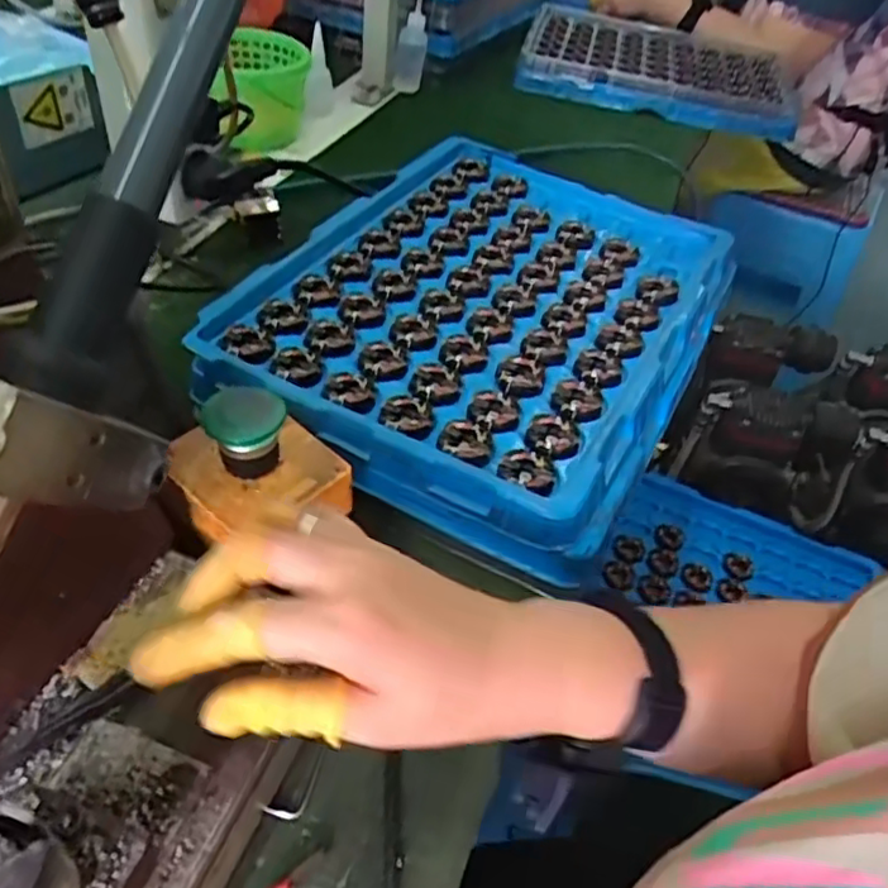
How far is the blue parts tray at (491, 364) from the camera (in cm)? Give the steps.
Opposite edges: (204, 308), (617, 513)
True span ~ 33.2 cm
Span in pixels = sqrt((617 - 204)**2 + (513 - 308)**2) = 461 px
Focal length ~ 740 px
Distance = focal length * true span / span in pixels = 740 * 33.2 / 461 = 53.3 cm
